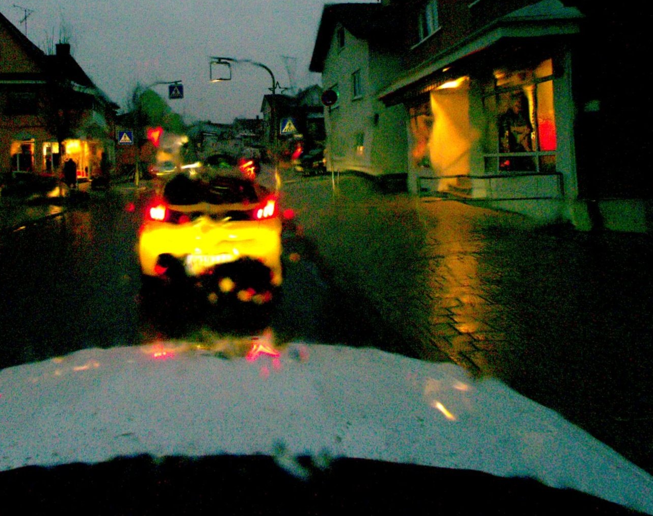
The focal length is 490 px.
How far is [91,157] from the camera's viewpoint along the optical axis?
108 feet

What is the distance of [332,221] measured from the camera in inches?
435

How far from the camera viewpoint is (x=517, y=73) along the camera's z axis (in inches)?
470

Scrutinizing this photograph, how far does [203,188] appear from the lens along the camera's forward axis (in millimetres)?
5625

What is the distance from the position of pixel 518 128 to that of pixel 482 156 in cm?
135

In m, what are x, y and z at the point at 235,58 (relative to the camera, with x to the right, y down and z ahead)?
(-3.98, -8.66, 20.73)

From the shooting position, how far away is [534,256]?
7219 millimetres

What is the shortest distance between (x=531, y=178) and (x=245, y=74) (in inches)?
559

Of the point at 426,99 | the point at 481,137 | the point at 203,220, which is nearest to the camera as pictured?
the point at 203,220

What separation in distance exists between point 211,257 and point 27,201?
1462cm

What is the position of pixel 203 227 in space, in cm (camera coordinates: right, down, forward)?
(-136, -31, 533)

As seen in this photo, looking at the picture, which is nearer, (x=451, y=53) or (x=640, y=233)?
(x=640, y=233)

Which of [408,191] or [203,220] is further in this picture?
[408,191]

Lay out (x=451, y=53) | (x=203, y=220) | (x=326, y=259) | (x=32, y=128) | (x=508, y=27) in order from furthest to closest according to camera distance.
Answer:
(x=32, y=128) > (x=451, y=53) > (x=508, y=27) > (x=326, y=259) > (x=203, y=220)

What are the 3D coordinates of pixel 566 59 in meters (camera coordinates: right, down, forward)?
(4.00, -3.36, 9.00)

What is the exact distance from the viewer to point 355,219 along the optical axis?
1139cm

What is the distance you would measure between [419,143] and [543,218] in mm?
7147

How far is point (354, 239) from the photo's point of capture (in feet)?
29.3

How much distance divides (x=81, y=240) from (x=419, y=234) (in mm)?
6095

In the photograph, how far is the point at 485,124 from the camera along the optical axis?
39.8 ft

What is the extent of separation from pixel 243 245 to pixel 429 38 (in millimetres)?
11929

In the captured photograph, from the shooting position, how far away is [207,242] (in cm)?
534

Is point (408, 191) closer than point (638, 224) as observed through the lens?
No
